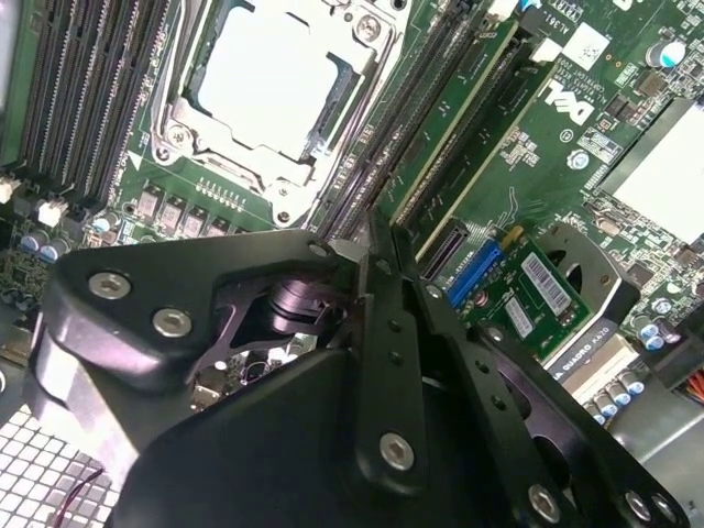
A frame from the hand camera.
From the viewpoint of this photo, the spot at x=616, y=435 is 23.4 centimetres away.
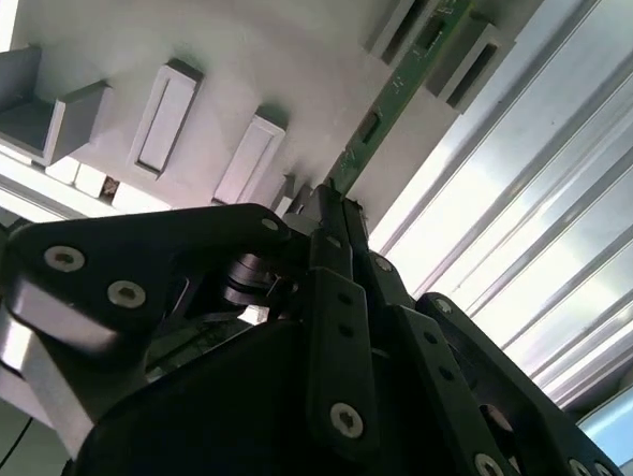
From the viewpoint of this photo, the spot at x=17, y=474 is 134.3 centimetres away.
